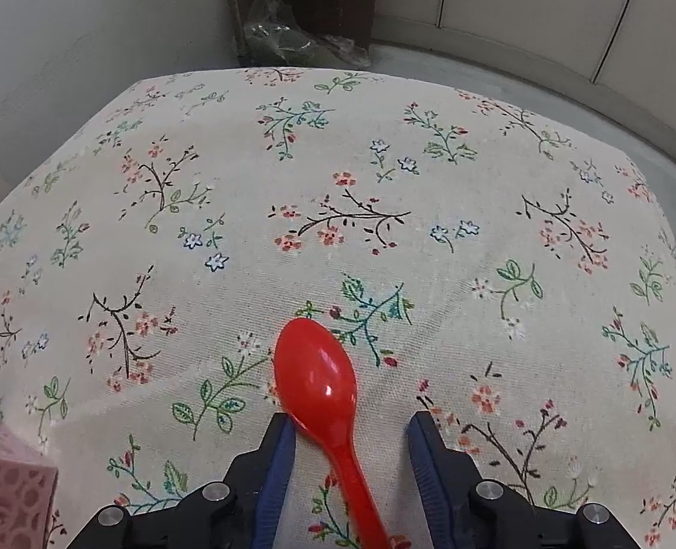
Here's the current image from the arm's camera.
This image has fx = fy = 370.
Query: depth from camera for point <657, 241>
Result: 157 millimetres
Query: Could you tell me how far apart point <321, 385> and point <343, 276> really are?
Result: 46 millimetres
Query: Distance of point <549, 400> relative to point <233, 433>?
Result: 116 millimetres
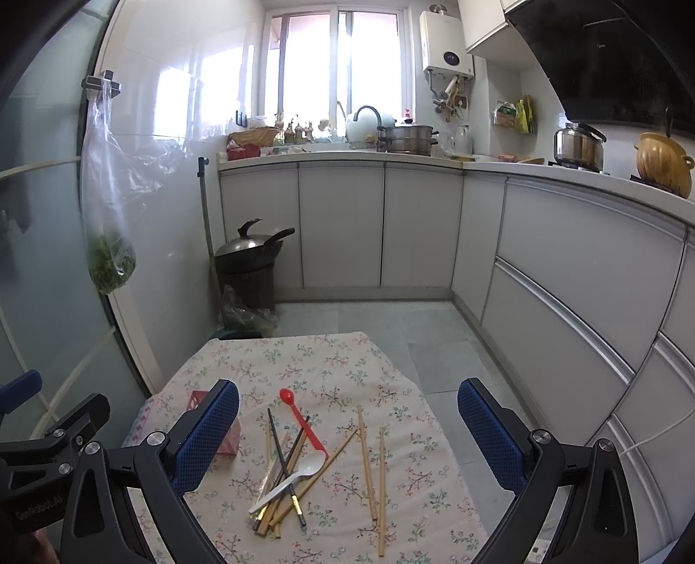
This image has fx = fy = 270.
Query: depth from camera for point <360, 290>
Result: 1421 millimetres
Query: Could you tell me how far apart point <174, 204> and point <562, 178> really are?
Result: 1220 millimetres
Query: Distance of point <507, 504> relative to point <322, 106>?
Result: 2256 millimetres
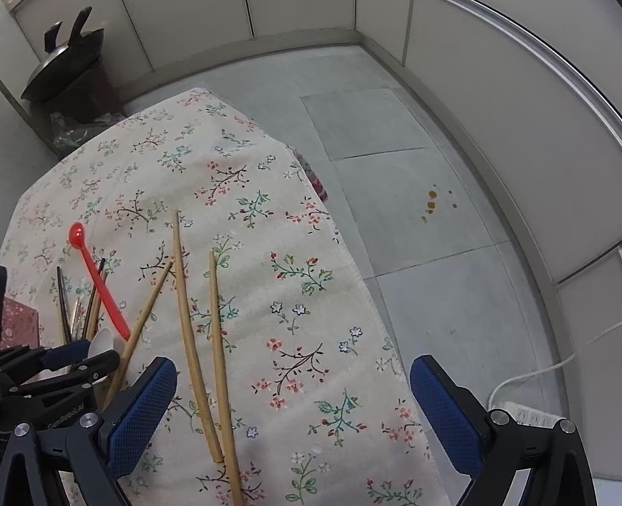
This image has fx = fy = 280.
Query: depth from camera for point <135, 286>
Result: 234 millimetres
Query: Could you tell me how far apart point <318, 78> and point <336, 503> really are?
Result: 1020 millimetres
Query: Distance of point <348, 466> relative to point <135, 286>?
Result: 246 millimetres
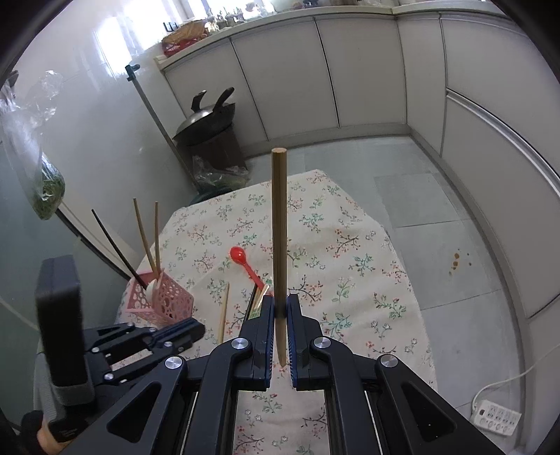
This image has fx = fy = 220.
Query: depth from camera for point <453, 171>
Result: 630 millimetres
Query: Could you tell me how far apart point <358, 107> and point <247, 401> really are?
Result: 1236 millimetres
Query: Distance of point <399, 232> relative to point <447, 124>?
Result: 503 millimetres
